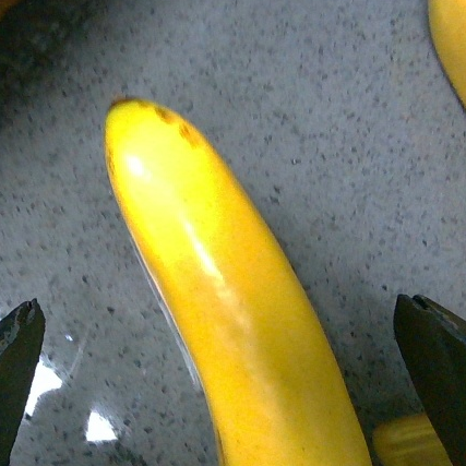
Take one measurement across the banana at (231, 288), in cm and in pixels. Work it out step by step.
Real size ≈ 3.6 cm
Endpoints: (169, 313), (290, 265)
Size in the image = √((290 - 169)² + (313 - 265)²) = 130 px
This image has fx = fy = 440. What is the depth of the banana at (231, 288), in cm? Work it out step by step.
Distance = focal length · real size / size in the image = 440 · 3.6 / 130 = 12.2 cm
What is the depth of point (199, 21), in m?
0.187
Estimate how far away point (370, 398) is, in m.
0.141
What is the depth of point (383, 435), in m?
0.125
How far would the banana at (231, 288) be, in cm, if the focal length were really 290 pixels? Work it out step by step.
Distance = focal length · real size / size in the image = 290 · 3.6 / 130 = 8.0 cm
